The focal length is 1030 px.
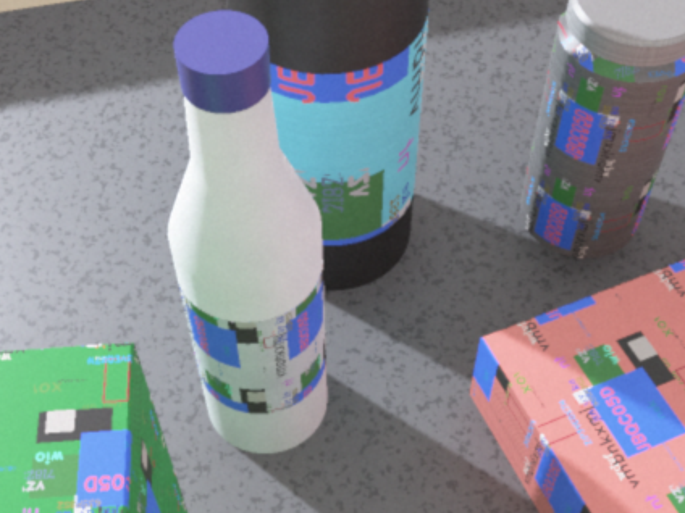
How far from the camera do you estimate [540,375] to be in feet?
1.512

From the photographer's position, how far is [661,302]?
0.484 m

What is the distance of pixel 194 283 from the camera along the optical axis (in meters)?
0.394

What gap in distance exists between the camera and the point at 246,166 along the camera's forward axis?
14.00 inches

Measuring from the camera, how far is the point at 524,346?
47.0cm

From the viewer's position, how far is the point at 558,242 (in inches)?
21.88

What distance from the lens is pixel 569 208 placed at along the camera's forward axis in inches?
20.97

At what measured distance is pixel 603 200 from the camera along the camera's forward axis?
522 millimetres

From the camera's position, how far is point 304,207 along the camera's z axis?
0.389 m
